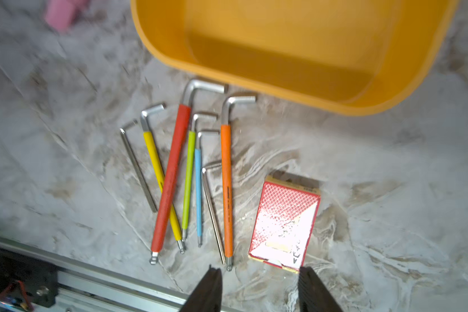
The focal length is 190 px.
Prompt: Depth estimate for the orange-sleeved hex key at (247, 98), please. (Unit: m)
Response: Its depth is about 0.222 meters.

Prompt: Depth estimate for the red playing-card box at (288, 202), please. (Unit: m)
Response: Its depth is about 0.214 meters.

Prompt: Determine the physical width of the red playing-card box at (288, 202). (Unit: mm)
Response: Somewhere near 64 millimeters.

